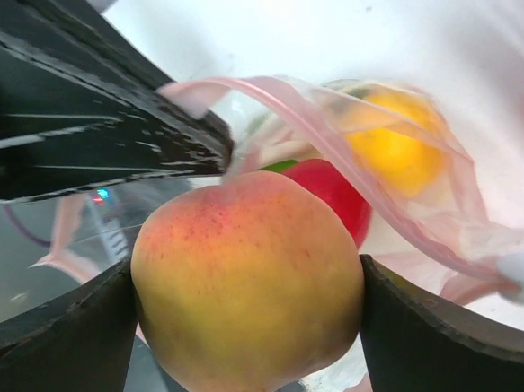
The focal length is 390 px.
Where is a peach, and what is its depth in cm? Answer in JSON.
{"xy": [248, 287], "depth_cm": 10.7}
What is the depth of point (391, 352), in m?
0.109
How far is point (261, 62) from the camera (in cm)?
45.4
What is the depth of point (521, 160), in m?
0.332
